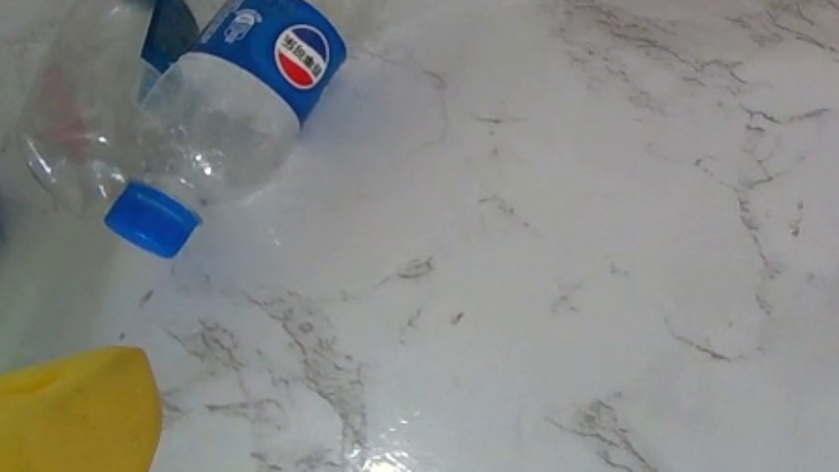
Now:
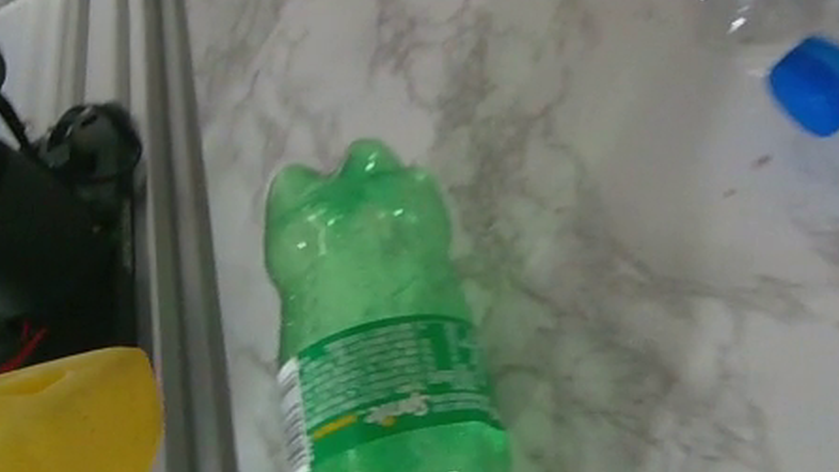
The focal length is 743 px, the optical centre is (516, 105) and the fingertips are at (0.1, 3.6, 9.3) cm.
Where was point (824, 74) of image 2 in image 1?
[147, 209]
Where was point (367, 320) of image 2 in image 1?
out of view
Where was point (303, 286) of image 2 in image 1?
out of view
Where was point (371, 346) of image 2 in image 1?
out of view
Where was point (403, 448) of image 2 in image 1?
out of view
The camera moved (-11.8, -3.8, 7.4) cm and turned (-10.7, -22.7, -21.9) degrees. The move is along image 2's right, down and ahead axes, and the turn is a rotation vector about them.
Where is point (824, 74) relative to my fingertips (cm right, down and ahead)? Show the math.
Match in image 1: (147, 209)
Lens distortion: small
Without the rotation = (147, 209) rotated by (10.7, 22.7, 21.9) degrees = (476, -10)
Disparity in x = 476 - 824 = -348 px
Pixels from centre = 476 - 516 = -40 px
Depth = (focal length * move right - pixels from centre * move ahead) / disparity = (743 * (-11.8) - (-40) * 7.4) / (-348) = (-8767.4 - (-296)) / (-348) = -8471.4 / (-348) = 24.3 cm
Right of the camera = (x - centre x) * depth / focal length = (824 - 516) * 24.3 / 743 = 10.1 cm
Down from the camera = (y - centre y) * depth / focal length = (74 - 105) * 24.3 / 743 = -1.0 cm
From the fingertips = (right, down, depth) - fingertips = (10.1, -1.0, 24.3) - (0.1, 3.6, 9.3) = (10.0, -4.6, 15.0) cm
Between the fingers? no
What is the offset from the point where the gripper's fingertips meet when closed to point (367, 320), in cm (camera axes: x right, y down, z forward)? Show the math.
Match in image 1: out of view, so can't triangulate
Estimated depth: about 20.4 cm
Right of the camera = (x - centre x) * depth / focal length = (367 - 516) * 20.4 / 743 = -4.1 cm
Down from the camera = (y - centre y) * depth / focal length = (320 - 105) * 20.4 / 743 = 5.9 cm
From the fingertips = (right, down, depth) - fingertips = (-4.1, 5.9, 20.4) - (0.1, 3.6, 9.3) = (-4.2, 2.3, 11.1) cm
Between the fingers? no
